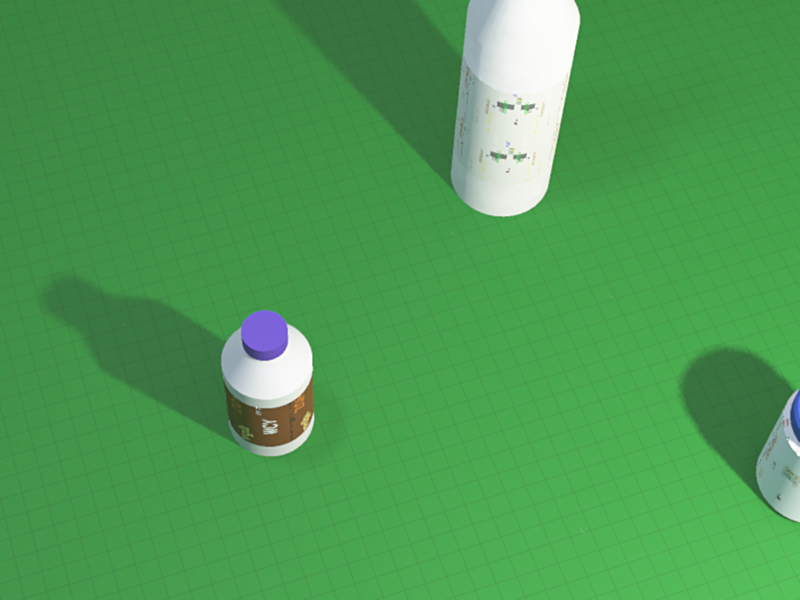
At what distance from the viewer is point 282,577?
1.073 m

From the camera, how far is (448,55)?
1307mm

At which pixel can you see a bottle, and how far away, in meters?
[268,385], 1.041 meters

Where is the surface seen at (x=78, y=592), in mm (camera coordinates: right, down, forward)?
(-212, 193, 1064)

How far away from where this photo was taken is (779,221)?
1.234 metres

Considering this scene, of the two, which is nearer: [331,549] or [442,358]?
[331,549]

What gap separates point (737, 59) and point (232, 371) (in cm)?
52.7

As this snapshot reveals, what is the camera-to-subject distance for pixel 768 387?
3.803 feet

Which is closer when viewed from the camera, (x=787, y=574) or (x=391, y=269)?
(x=787, y=574)

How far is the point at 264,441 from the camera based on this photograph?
1.099m

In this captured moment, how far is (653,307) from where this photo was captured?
1191mm

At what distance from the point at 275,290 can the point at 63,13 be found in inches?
12.56

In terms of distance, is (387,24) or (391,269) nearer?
(391,269)

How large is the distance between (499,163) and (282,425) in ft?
0.832

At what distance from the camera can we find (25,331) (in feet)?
3.816

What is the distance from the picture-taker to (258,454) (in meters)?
1.119

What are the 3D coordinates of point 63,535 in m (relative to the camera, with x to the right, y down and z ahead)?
(-0.226, 0.158, 1.084)

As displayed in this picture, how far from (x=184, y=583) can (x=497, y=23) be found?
0.424 meters
